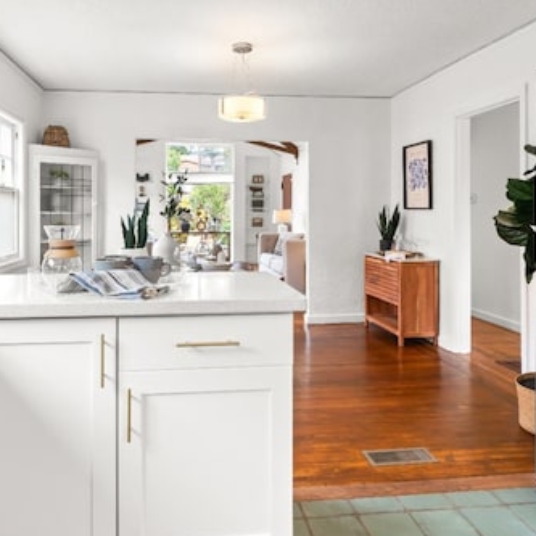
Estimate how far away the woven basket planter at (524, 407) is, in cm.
289.8
